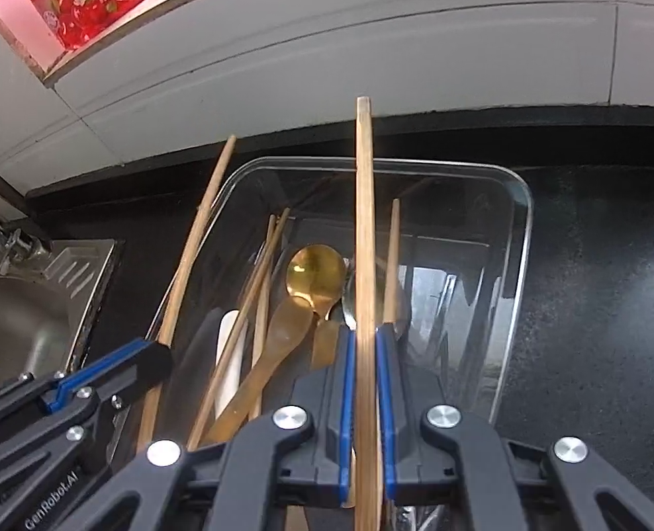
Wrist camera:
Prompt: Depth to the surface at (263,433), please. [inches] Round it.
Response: approx. 3 inches

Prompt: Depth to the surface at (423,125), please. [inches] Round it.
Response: approx. 10 inches

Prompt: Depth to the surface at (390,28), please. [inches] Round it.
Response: approx. 8 inches

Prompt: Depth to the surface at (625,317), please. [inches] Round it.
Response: approx. 7 inches

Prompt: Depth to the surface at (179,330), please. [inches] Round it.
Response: approx. 10 inches

